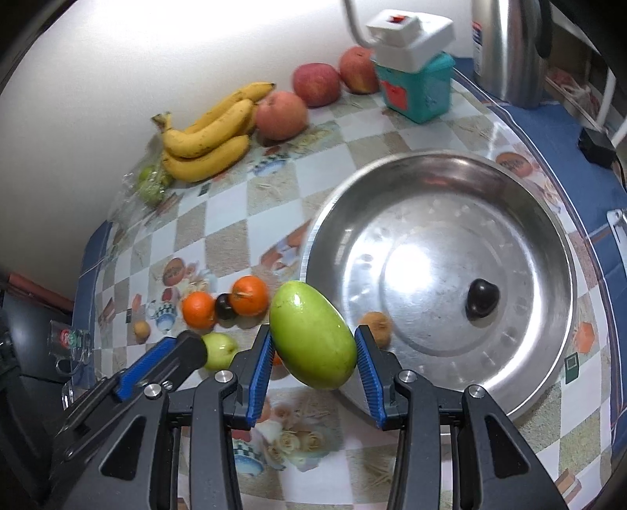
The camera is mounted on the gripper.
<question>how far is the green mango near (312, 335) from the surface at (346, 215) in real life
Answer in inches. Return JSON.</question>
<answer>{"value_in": 5.4}</answer>
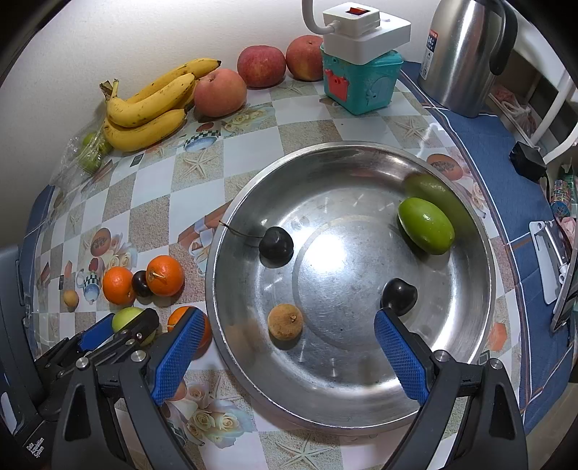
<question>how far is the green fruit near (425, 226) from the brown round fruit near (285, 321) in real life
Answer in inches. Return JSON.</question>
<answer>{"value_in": 5.2}</answer>
